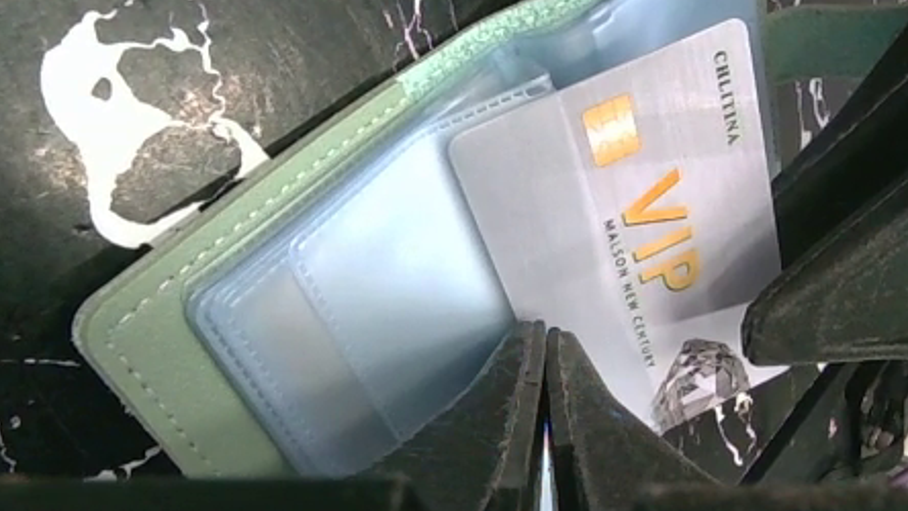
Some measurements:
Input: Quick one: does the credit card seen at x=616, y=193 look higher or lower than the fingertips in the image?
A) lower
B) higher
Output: B
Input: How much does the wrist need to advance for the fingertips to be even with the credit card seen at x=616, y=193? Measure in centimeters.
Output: 1.7cm
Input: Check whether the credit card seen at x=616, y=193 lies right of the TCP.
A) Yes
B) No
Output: A
